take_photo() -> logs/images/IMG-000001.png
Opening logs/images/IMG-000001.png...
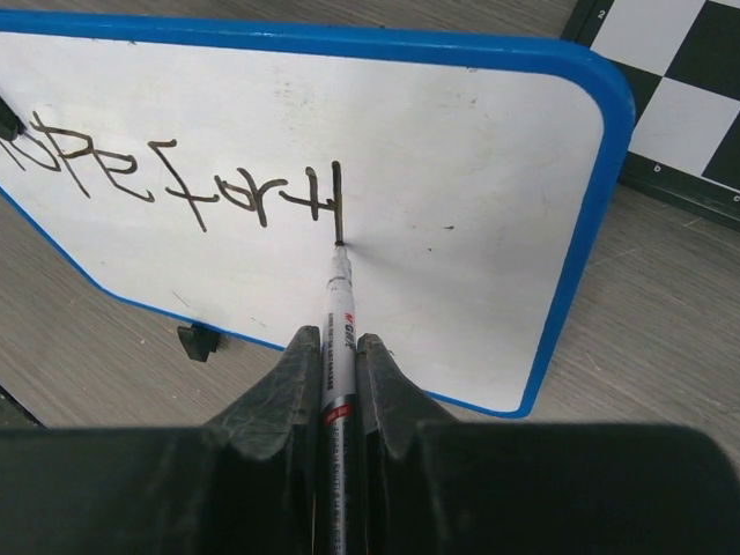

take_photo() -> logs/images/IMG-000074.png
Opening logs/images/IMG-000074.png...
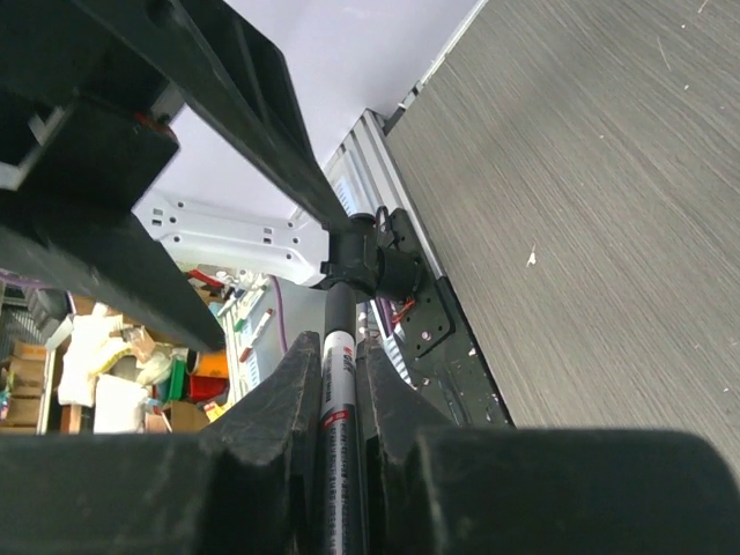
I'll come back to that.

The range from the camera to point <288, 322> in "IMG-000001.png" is 276 mm.
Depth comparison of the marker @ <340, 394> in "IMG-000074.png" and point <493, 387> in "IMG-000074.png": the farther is point <493, 387> in "IMG-000074.png".
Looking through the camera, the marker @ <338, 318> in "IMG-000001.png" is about 140 mm away.
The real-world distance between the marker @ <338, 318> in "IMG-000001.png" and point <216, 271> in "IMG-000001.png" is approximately 136 mm.
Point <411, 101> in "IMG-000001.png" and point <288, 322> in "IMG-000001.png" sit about 168 mm from each other.
